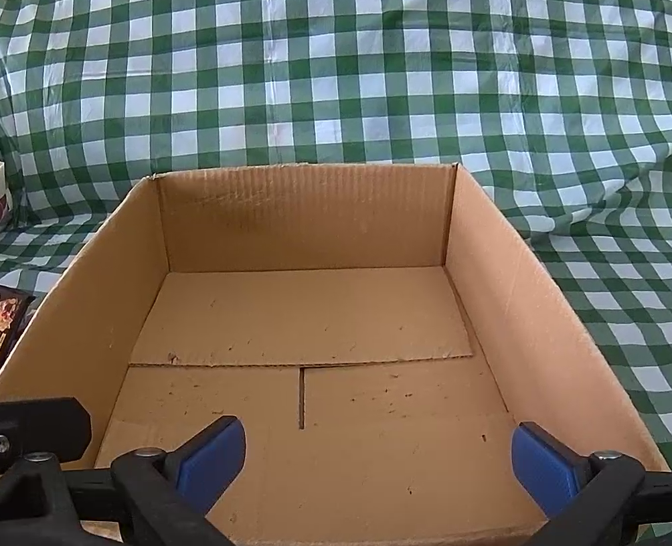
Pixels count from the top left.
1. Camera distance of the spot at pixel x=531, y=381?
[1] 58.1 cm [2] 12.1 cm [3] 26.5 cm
[3] 26.5 cm
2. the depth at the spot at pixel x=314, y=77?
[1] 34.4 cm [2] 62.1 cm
[2] 62.1 cm
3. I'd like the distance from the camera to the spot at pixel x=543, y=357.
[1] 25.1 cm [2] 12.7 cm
[1] 25.1 cm
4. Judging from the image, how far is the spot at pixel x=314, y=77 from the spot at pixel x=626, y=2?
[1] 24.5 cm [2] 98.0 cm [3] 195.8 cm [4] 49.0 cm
[4] 49.0 cm
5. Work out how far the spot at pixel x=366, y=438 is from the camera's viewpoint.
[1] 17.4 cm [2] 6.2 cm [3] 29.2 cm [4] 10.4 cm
[3] 29.2 cm
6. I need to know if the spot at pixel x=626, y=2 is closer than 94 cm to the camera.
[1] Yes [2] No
[1] Yes
